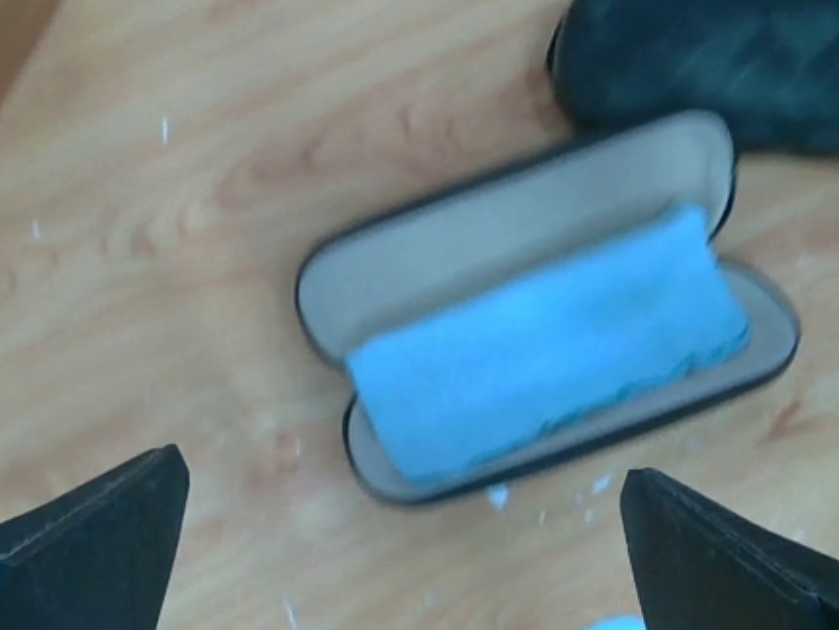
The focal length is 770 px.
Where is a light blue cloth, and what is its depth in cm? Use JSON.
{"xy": [458, 386], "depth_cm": 28.2}
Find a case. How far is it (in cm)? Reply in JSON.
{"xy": [814, 63], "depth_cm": 25.6}
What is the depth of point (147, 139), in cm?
29.9
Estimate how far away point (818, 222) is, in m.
0.294
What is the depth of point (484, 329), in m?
0.282
